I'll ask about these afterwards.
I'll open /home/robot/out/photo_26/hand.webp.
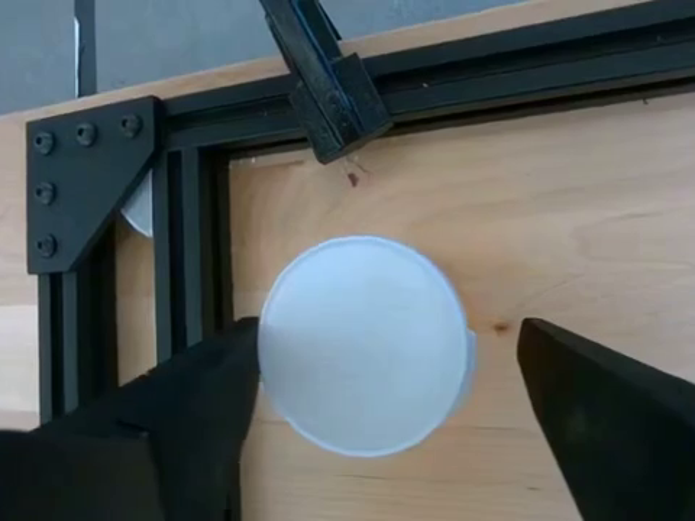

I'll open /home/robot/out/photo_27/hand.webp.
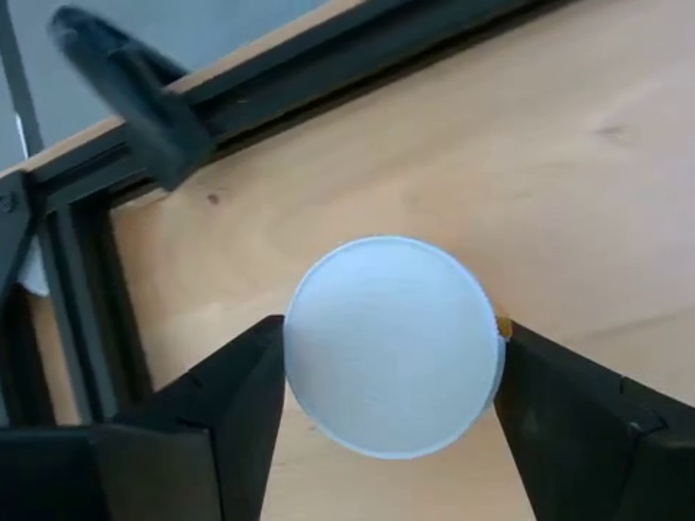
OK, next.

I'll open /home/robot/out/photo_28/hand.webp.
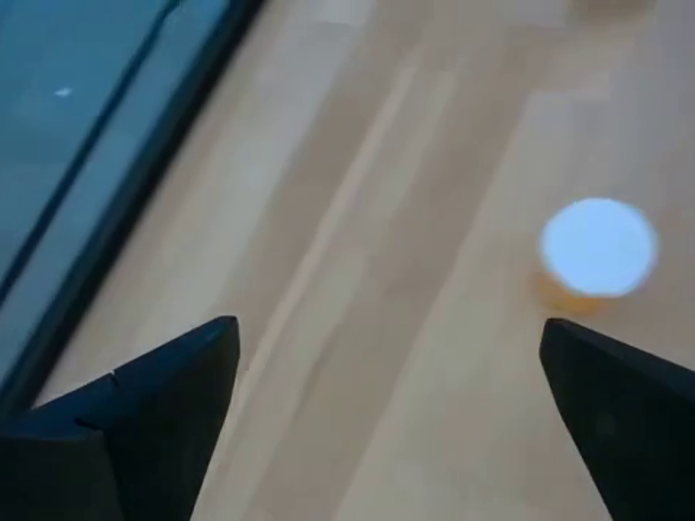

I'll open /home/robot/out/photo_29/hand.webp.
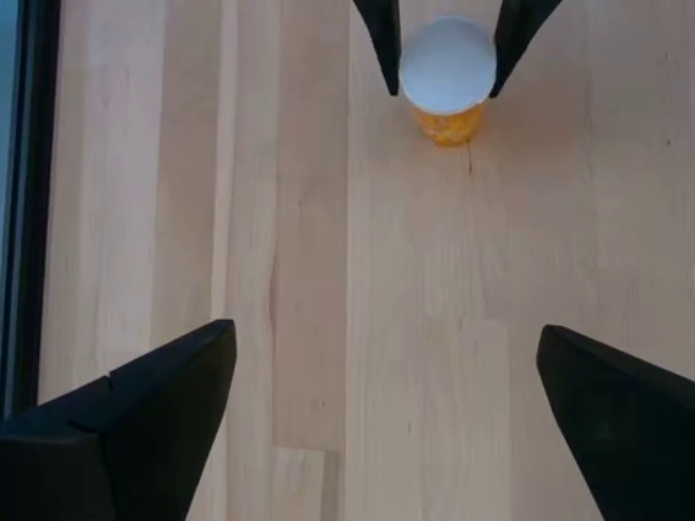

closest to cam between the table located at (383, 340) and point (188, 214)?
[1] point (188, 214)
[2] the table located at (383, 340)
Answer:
[2]
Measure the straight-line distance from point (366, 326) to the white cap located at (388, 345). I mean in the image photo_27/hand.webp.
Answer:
0.6 cm
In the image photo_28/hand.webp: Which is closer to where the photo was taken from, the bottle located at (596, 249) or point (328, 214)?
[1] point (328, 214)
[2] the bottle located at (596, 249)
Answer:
[2]
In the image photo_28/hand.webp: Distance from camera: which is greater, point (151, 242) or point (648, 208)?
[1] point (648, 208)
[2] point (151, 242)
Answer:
[2]
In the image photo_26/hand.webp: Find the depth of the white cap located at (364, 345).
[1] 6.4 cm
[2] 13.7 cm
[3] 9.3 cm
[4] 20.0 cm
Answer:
[3]
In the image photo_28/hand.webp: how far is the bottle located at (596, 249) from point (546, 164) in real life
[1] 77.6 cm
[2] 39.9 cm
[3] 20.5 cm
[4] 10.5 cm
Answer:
[4]
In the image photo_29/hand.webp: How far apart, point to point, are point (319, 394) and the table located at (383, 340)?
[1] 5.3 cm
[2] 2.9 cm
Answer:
[1]
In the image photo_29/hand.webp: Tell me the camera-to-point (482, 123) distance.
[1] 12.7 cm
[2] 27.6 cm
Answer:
[2]
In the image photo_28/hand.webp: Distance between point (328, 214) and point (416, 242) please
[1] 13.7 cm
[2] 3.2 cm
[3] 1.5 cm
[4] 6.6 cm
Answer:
[4]
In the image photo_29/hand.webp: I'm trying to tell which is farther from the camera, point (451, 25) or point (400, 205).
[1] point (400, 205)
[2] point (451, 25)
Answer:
[1]
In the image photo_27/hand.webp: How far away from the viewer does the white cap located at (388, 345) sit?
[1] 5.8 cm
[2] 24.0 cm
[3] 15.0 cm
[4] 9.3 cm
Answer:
[4]
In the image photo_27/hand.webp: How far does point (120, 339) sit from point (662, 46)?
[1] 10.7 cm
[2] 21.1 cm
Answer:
[2]
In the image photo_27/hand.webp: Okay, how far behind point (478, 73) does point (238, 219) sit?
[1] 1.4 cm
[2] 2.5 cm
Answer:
[2]
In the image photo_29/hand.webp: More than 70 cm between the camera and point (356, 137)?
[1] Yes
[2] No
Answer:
[2]
